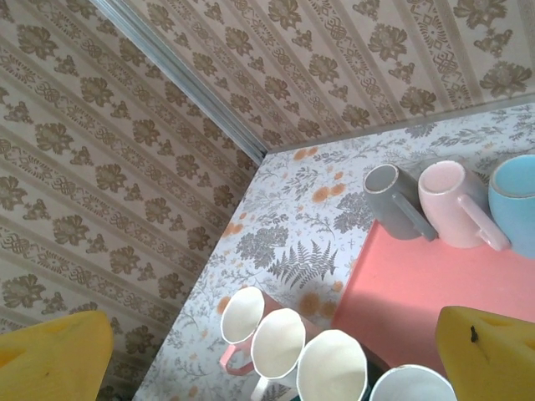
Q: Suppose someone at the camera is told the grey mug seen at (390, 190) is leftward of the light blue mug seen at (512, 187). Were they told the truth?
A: Yes.
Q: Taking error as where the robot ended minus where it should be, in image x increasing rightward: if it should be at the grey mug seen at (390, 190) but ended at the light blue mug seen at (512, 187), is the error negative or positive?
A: Positive.
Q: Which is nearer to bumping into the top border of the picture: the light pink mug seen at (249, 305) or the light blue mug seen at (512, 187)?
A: The light blue mug.
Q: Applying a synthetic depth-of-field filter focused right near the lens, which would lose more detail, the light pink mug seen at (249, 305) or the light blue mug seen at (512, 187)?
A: The light pink mug.
